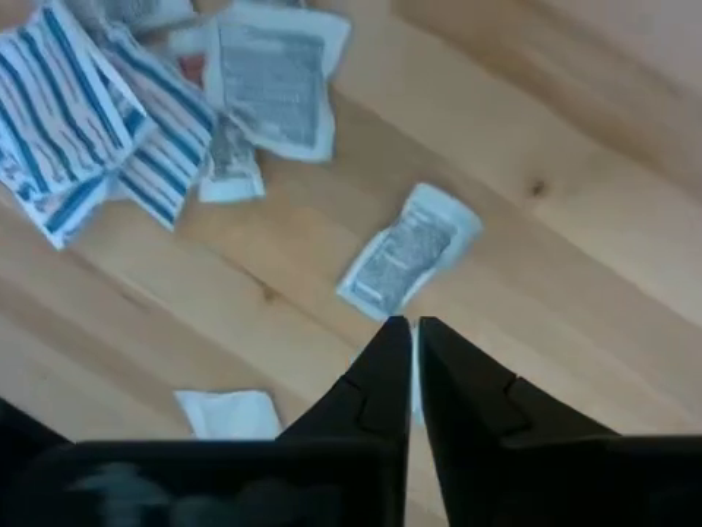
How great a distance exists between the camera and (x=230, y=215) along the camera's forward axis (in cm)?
20.1

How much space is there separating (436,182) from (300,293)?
3.03 inches

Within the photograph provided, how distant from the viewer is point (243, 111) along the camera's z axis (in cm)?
17.0

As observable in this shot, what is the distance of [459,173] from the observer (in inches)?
6.48

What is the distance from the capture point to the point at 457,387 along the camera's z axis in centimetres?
7.4

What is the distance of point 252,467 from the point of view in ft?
0.111

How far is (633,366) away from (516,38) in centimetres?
12.7

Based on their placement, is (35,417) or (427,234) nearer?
(427,234)

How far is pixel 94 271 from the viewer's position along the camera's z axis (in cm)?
23.8

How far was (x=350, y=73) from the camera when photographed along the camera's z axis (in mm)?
162

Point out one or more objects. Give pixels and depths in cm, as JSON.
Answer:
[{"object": "small white printed packet", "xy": [410, 264], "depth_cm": 18.2}]

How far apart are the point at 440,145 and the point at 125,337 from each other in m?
0.189

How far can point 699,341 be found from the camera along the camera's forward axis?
164mm

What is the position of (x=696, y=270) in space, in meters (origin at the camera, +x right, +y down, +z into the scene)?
(0.118, 0.002, 0.154)

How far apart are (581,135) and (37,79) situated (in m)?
0.201

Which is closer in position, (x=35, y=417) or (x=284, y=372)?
(x=284, y=372)

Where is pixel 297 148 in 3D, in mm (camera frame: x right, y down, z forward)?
(-19, -42, 176)

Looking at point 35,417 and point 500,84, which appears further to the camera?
point 35,417
